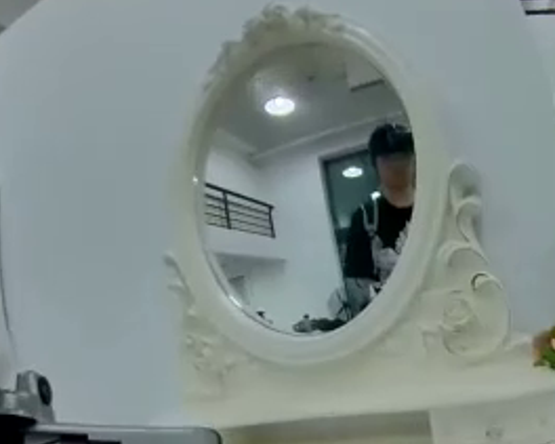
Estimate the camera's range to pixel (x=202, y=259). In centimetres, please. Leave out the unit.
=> 68.5
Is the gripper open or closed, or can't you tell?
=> Can't tell from this view
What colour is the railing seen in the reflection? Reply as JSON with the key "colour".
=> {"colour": "black"}
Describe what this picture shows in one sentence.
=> An oval mirror in an ornate cream frame stands against a pale wall, reflecting a person in dark clothes and a white room with a ceiling light.
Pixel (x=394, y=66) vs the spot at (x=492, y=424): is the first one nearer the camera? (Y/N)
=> N
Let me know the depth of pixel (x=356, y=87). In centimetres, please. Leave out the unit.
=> 58.5
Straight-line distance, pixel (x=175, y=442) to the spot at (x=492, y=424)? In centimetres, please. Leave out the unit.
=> 33.6
